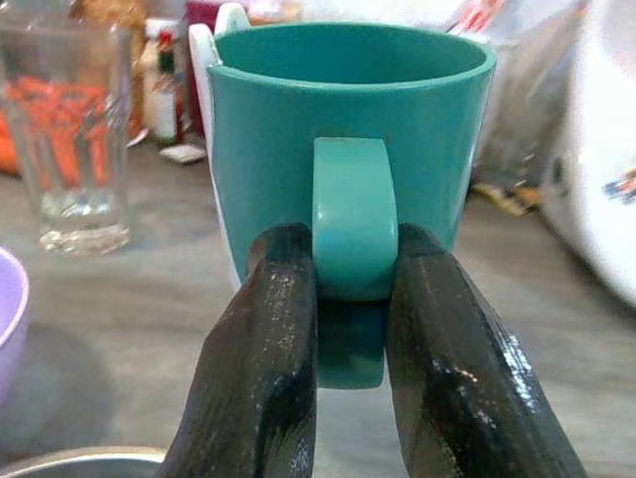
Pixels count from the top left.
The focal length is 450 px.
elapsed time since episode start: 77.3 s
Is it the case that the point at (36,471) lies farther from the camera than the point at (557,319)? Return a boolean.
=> false
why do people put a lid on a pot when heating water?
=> The lid keeps heat and steam in, so the water boils faster.
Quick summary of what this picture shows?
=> A gripper's two dark fingers are around the handle of a teal mug above a cluttered grey surface, with a clear glass and other items around it.
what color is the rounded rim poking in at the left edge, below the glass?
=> It's purple.
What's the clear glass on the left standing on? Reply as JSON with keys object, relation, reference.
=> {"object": "clear glass", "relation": "on", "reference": "grey tabletop"}
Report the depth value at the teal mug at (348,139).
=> roughly 9.5 centimetres
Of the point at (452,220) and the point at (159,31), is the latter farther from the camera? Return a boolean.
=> true
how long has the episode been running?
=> 77.3 s
